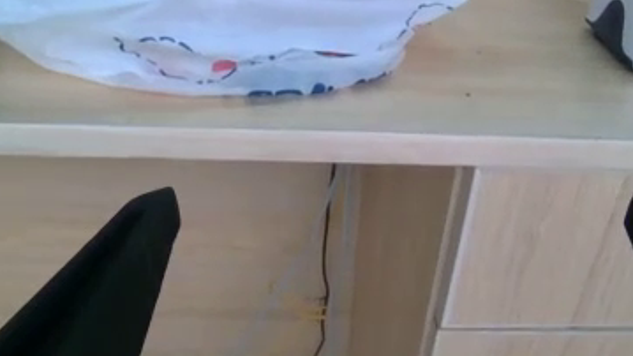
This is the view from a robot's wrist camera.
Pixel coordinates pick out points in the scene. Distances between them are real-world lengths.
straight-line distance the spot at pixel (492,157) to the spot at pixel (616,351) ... 21.5 centimetres
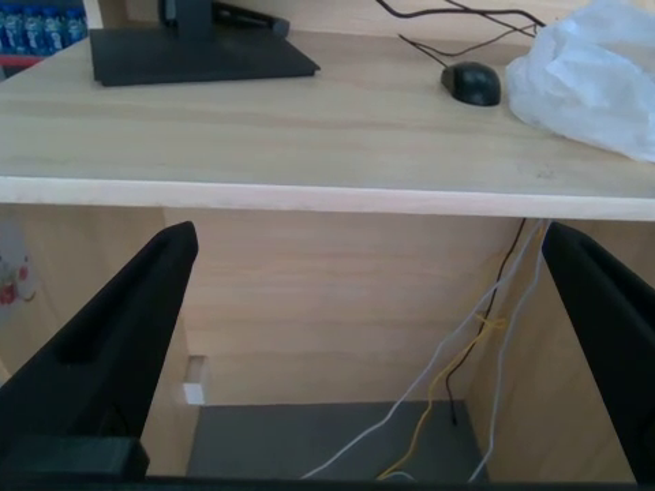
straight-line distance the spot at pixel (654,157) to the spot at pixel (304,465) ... 101.4 centimetres
